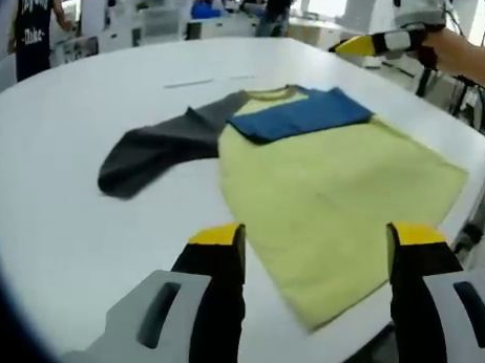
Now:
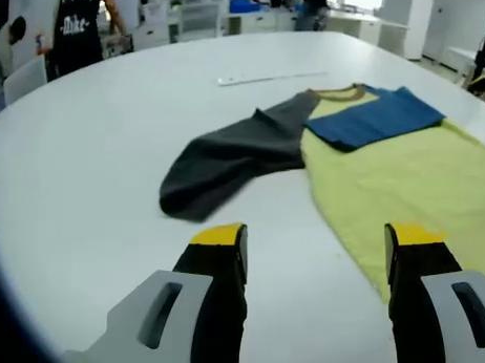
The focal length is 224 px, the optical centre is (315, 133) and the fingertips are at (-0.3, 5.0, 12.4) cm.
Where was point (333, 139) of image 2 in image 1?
[249, 132]
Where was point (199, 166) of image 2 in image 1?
[132, 153]
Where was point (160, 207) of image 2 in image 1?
[97, 186]
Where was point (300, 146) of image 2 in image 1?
[218, 139]
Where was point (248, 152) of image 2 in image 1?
[173, 143]
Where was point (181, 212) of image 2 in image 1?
[114, 191]
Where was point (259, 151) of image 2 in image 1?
[183, 142]
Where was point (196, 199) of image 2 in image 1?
[127, 181]
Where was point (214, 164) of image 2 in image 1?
[144, 151]
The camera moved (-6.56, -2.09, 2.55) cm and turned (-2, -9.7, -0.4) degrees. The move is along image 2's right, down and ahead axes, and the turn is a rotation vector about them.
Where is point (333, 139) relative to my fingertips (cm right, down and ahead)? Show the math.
Match in image 1: (249, 132)
Lens distortion: small
With the camera's turn undone = (249, 132) rotated by (2, 9.7, 0.4) degrees = (289, 124)
Shift in x = 289 − 333 = -44 px
Pixels from centre = 289 − 315 = -26 px
Depth = (focal length × move right − pixels from centre × move ahead) ÷ shift = (224 × (-6.56) − (-26) × 2.55) ÷ (-44) = (-1469.44 − (-66.3)) ÷ (-44) = -1403.14 ÷ (-44) = 31.9 cm
Right of the camera = (x − centre x) × depth ÷ focal length = (333 − 315) × 31.9 ÷ 224 = 2.6 cm
Down from the camera = (y − centre y) × depth ÷ focal length = (139 − 133) × 31.9 ÷ 224 = 0.9 cm
From the fingertips = (right, down, depth) − fingertips = (2.6, 0.9, 31.9) − (-0.3, 5.0, 12.4) = (2.9, -4.1, 19.5) cm
Would closing now pinch that exact spot? no
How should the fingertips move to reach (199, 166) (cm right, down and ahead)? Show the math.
Match in image 1: (132, 153)
Lens distortion: too large to triangulate
Estimated depth ≈ 22.4 cm
Right of the camera ≈ -12.9 cm
Down from the camera ≈ 3.7 cm
From the fingertips = (right, down, depth) − fingertips = (-12.9, 3.7, 22.4) − (-0.3, 5.0, 12.4) = (-12.6, -1.3, 10.0) cm
Would closing now pinch that exact spot? no
